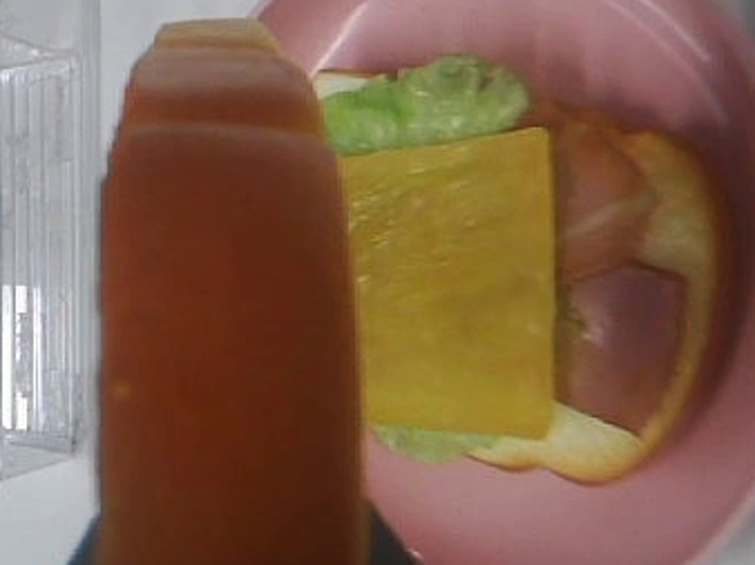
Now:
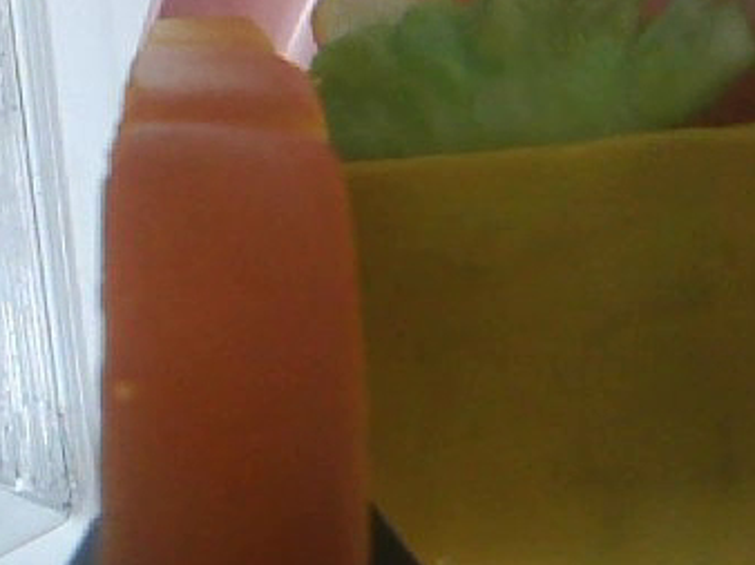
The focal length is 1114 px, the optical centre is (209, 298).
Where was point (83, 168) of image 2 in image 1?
hidden
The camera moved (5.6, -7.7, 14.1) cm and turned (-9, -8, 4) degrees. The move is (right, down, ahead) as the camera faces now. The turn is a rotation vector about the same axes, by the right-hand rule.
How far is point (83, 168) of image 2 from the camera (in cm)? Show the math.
Same point in image 1: hidden, so can't triangulate
Depth ≈ 31.3 cm
